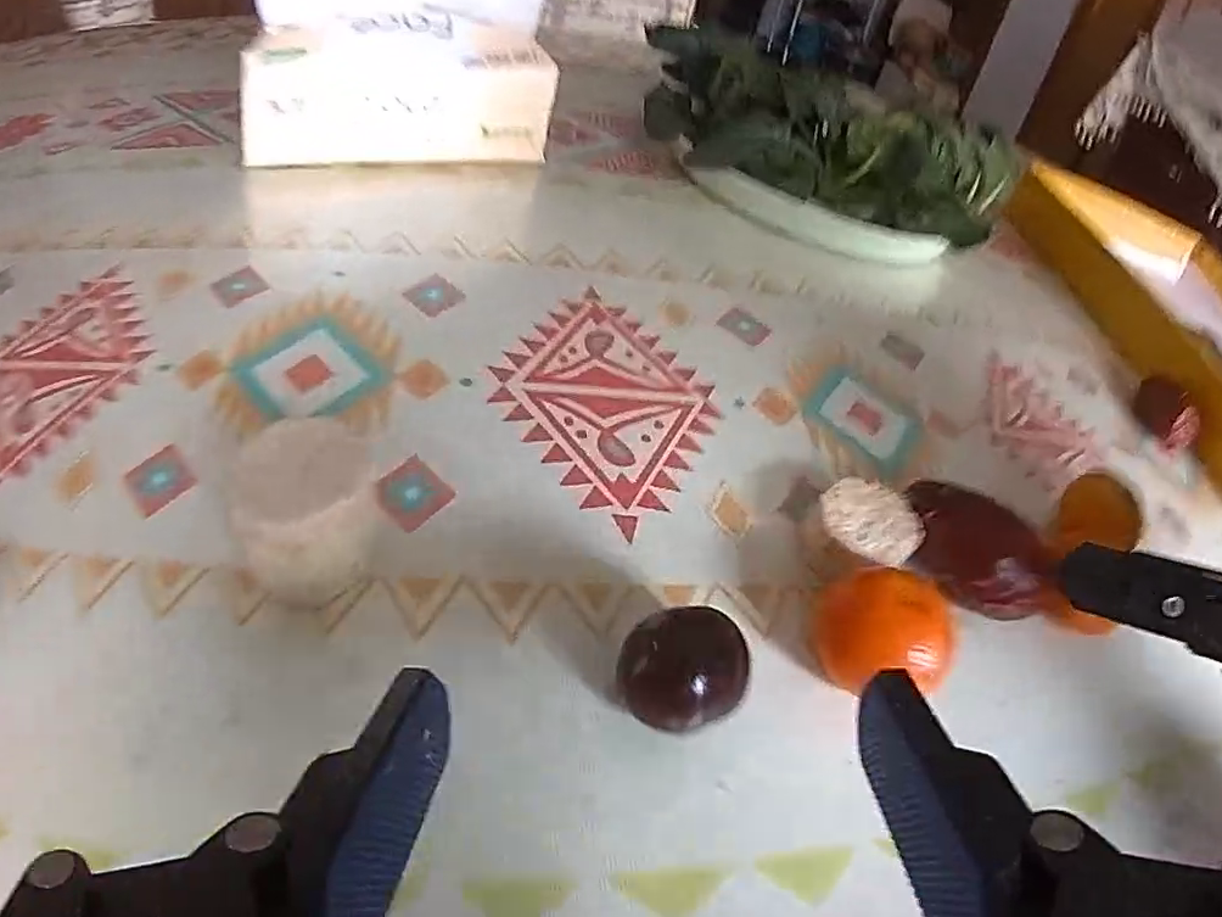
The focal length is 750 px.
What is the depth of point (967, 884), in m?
0.07
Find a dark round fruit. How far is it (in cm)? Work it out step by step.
Location: (688, 660)
Endpoints: (619, 694), (746, 643)
Span in pixels = √((746 − 619)² + (694 − 643)²) = 137 px
Actual span ≈ 2.8 cm
Depth = focal length × actual span / span in pixels = 750 × 2.8 / 137 = 15.3 cm
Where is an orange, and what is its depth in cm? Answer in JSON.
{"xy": [876, 621], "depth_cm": 16.2}
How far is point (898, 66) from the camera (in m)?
3.05
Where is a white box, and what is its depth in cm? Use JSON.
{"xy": [376, 88], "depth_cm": 26.5}
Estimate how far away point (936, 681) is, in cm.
16.2
